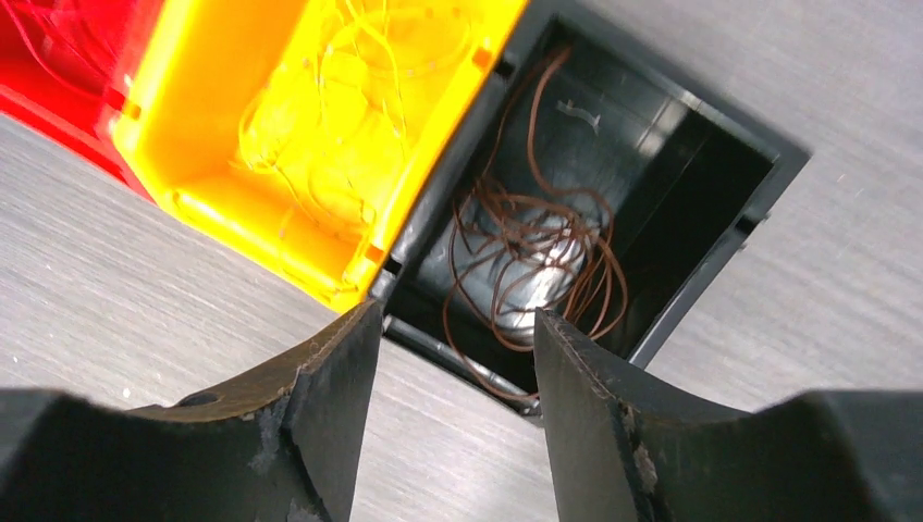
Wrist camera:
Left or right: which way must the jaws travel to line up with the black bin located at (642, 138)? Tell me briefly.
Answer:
Right, no doubt.
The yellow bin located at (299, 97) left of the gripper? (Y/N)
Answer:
Y
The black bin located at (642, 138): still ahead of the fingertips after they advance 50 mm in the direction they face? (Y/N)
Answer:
Y
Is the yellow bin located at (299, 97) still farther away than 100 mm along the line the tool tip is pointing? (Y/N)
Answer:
Y
